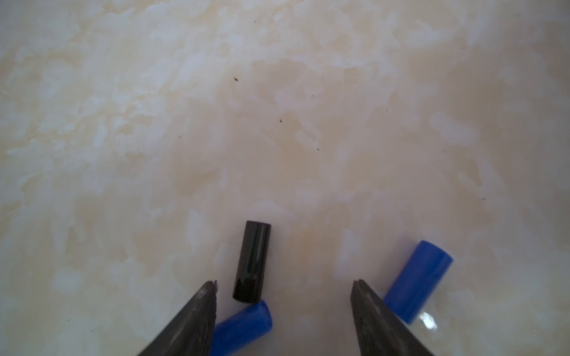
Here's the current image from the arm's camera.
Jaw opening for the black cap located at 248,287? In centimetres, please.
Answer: 1.3 centimetres
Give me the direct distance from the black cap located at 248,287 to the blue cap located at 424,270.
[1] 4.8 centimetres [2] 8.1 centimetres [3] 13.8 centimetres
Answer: 2
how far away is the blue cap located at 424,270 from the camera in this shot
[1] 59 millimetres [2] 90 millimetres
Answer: 2
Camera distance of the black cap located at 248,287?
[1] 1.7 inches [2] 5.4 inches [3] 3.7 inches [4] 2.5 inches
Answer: 3
